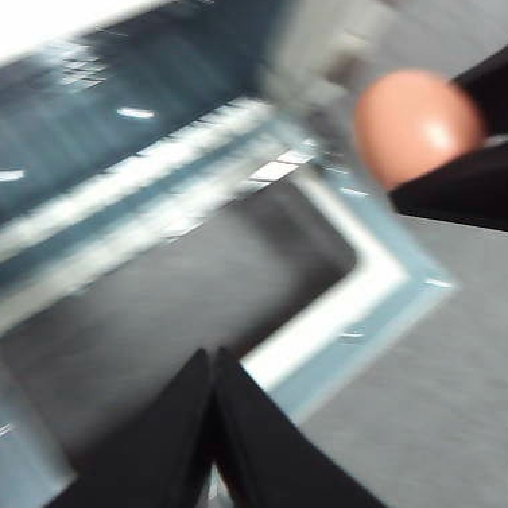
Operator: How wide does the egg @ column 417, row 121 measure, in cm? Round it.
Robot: Roughly 4 centimeters.
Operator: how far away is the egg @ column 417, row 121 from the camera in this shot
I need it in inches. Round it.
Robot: Roughly 7 inches.
